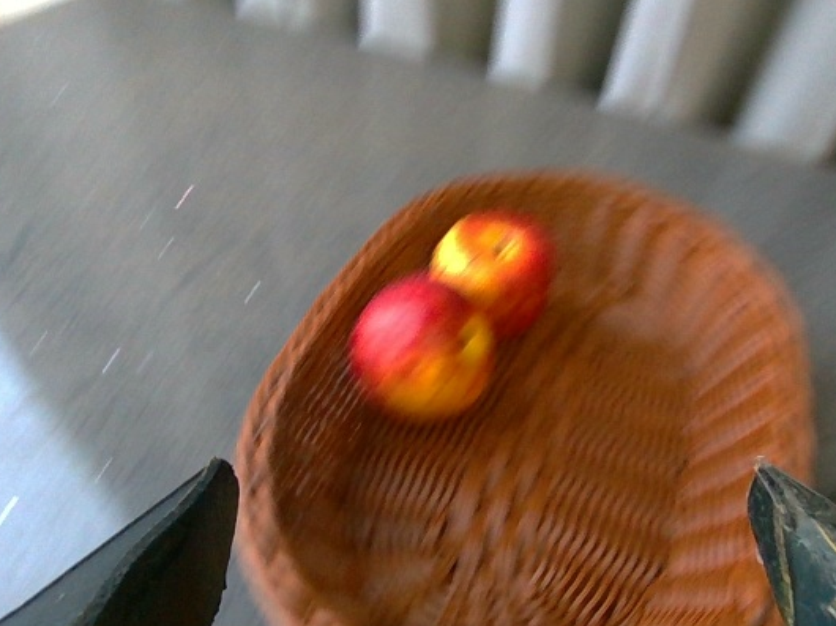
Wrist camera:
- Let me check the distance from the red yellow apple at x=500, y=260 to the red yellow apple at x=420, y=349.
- about 3.3 inches
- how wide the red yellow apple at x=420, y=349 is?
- about 2.6 inches
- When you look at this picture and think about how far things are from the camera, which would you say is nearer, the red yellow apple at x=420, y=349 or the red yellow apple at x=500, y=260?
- the red yellow apple at x=420, y=349
